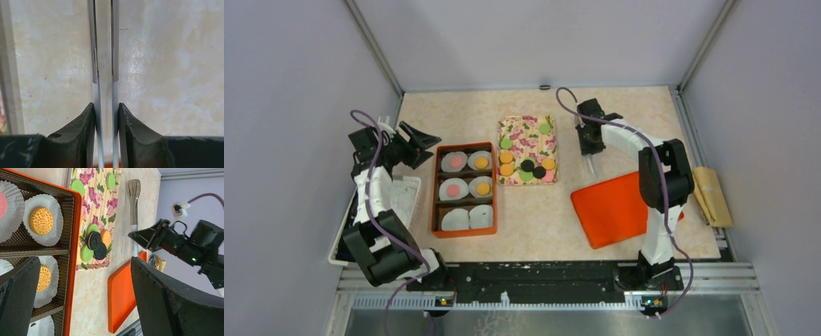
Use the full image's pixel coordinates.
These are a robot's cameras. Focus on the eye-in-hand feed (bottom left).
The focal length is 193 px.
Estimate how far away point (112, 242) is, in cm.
59.4
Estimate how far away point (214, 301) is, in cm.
6.5
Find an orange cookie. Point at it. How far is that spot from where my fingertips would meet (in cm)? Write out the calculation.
Where the fingertips would meet: pixel (84, 260), depth: about 14.9 cm
Orange cookie: pixel (40, 220), depth: about 32.8 cm
Forward = object depth - fingertip depth = 32.8 - 14.9 = 17.9 cm
Right of the fingertips: about -7.5 cm
Down from the fingertips: about -4.5 cm
Distance = sqrt(forward^2 + right^2 + down^2) = sqrt(17.9^2 + (-7.5)^2 + (-4.5)^2) = 19.9 cm
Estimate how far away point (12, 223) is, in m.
0.28
